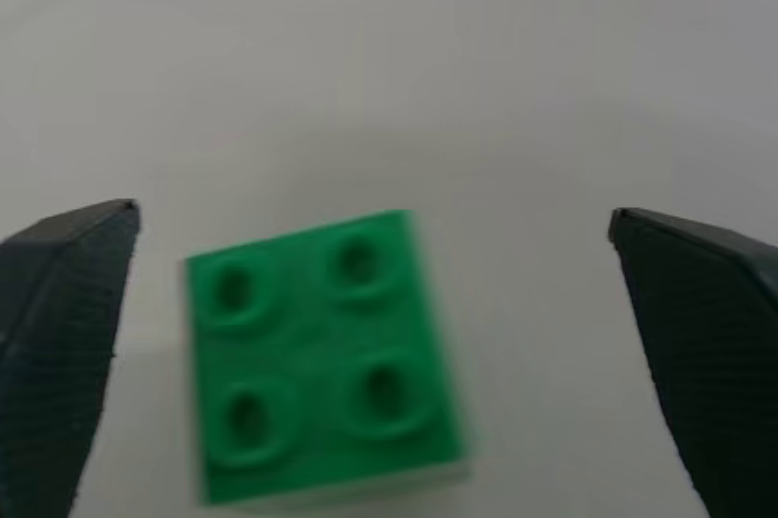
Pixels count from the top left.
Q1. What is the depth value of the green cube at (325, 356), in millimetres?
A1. The green cube at (325, 356) sits about 94mm away.

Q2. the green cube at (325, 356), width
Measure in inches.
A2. That'd be about 1.3in.

